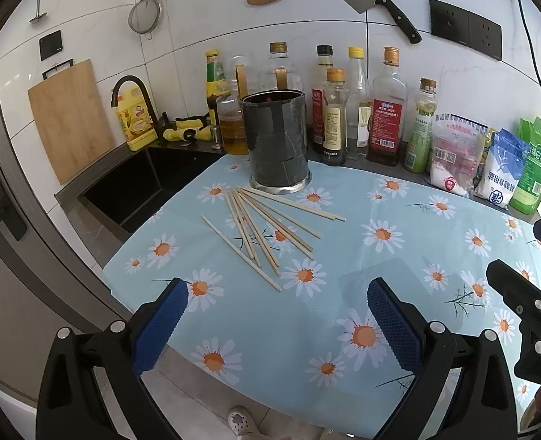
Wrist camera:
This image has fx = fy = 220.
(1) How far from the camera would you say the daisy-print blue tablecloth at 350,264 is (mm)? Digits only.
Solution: 269
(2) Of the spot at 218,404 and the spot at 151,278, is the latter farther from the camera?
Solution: no
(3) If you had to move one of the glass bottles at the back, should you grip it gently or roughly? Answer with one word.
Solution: Gently
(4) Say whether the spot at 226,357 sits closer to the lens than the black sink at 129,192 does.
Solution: yes
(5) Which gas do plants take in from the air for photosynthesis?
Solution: Carbon dioxide
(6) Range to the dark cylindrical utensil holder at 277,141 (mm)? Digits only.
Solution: 332
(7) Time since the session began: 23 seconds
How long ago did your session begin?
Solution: Your session began 23 seconds ago.
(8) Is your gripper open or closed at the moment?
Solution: It is open
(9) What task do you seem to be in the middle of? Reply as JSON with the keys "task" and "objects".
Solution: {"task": "gathering loose sticks into the container", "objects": ["thin wooden sticks", "dark cylindrical container"]}
